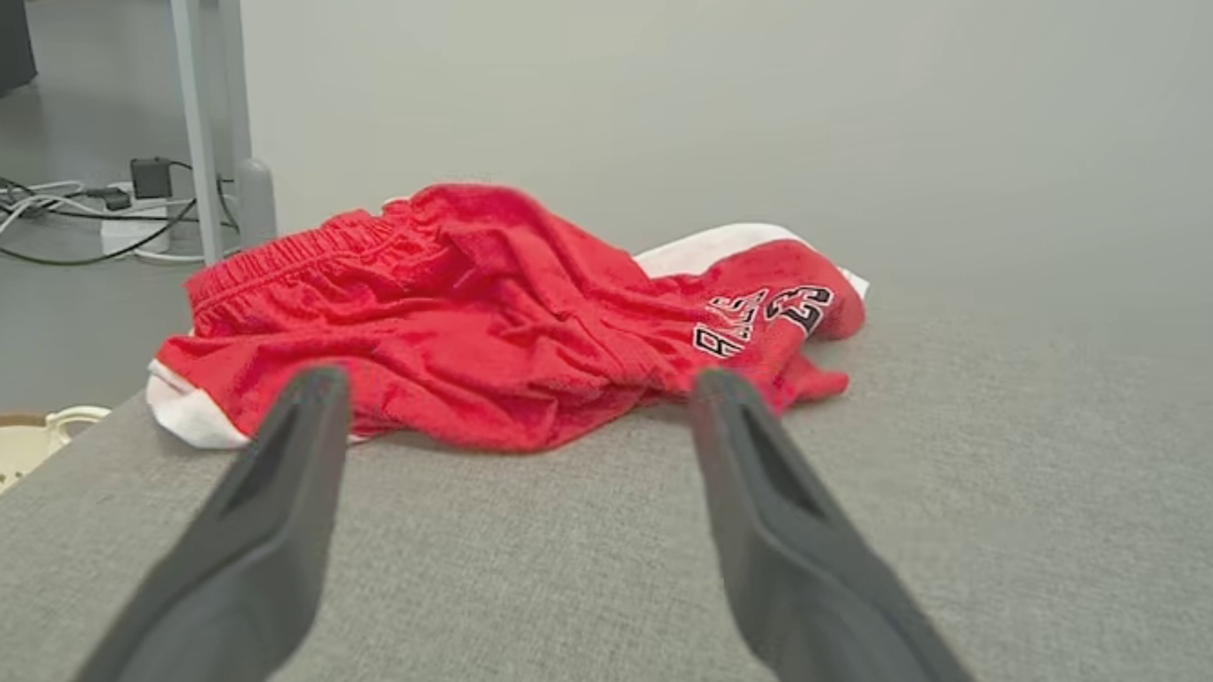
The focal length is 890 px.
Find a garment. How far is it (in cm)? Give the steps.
Position in the image: (495, 315)
Edges: (191, 312), (862, 327)
Size in the image = √((862 − 191)² + (327 − 312)²) = 671 px
Physical size ≈ 30.5 cm
Depth = focal length × physical size ÷ size in the image = 890 × 30.5 ÷ 671 = 40.5 cm
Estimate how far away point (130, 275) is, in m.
1.314
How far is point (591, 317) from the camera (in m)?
0.362
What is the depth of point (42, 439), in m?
0.717
